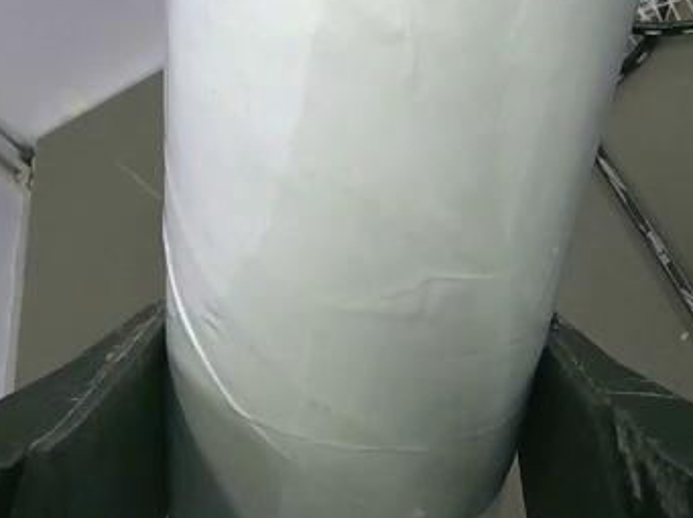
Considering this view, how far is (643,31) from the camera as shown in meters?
0.46

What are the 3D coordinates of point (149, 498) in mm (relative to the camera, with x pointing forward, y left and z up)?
(120, 30, -36)

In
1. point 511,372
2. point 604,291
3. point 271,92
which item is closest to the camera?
point 271,92

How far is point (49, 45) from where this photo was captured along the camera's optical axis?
688 mm

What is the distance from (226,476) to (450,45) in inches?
2.64

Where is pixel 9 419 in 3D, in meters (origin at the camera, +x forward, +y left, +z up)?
(0.090, 0.038, -0.018)

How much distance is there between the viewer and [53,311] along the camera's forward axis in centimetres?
58.3

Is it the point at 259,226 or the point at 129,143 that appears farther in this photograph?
the point at 129,143

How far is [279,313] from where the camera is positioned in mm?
96

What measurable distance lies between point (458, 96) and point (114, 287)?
516 millimetres

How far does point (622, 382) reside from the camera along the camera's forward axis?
10.2 cm

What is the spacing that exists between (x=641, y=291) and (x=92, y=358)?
327mm

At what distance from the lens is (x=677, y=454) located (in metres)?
0.08

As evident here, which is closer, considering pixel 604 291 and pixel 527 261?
pixel 527 261

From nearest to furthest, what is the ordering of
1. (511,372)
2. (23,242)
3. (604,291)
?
(511,372) → (604,291) → (23,242)

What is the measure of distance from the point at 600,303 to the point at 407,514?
30.4 cm

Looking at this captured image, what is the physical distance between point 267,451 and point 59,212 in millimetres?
588

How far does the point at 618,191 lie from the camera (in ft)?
1.37

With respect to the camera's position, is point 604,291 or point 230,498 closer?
point 230,498

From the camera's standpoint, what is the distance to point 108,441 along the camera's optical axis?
0.329ft

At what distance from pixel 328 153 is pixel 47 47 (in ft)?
2.24

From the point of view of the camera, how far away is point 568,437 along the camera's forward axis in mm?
107

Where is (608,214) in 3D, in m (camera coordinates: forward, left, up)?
(0.415, -0.137, 0.024)
